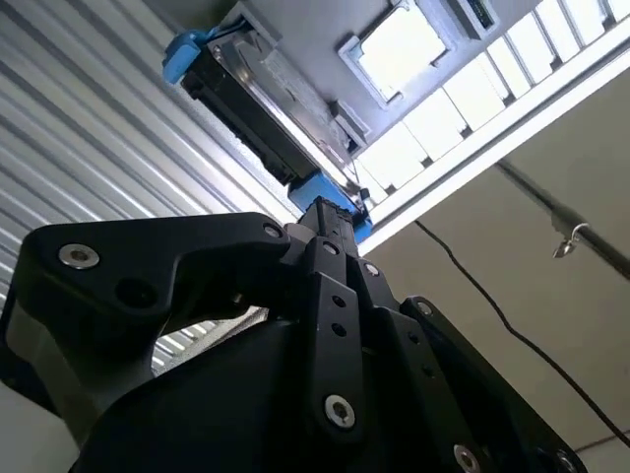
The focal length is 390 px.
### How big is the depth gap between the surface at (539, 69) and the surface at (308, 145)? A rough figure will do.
About 12 centimetres further away.

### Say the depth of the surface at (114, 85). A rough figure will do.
Depth: 30 centimetres.

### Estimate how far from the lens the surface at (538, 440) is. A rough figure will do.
About 8 centimetres from the camera.

